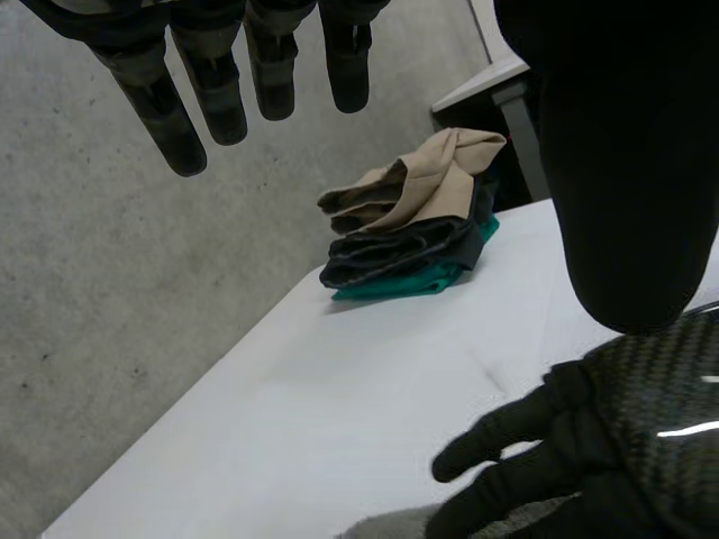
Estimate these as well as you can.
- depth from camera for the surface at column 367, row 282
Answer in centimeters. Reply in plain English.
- I'd say 63.5 cm.
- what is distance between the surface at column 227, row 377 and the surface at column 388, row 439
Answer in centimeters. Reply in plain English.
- ~36.6 cm
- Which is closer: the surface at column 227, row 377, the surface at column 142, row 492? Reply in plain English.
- The surface at column 142, row 492 is nearer the lens.
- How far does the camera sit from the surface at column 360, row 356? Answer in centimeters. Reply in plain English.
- About 52.3 cm from the camera.
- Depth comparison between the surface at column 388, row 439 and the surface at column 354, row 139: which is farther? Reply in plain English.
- The surface at column 354, row 139 lies farther out.
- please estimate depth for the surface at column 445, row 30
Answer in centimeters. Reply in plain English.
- 199.2 cm.
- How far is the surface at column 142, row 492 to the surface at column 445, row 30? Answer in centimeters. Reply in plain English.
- Around 211.7 cm, point to point.
